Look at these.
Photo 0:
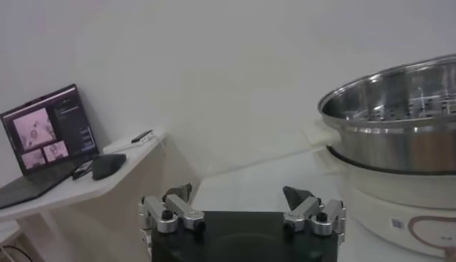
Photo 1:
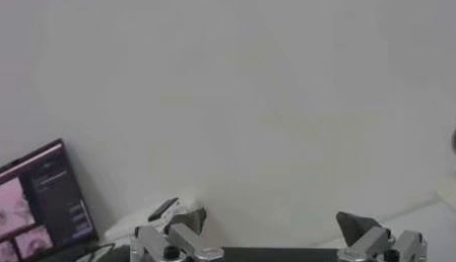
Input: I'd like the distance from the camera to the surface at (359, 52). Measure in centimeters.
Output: 61.6cm
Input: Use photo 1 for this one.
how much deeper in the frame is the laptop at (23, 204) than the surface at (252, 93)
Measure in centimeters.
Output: 15.8cm
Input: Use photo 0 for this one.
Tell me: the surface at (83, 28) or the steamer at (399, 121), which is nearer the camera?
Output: the steamer at (399, 121)
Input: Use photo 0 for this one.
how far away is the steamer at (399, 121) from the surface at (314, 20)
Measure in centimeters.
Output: 46.2cm
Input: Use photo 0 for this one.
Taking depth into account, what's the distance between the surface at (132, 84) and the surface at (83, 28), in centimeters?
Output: 22.5cm
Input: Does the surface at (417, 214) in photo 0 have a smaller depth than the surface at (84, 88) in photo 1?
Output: yes
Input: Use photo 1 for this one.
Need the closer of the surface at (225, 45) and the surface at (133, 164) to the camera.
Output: the surface at (225, 45)
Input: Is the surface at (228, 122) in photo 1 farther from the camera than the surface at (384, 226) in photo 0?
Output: yes
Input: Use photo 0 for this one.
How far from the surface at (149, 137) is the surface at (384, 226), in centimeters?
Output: 63.6cm
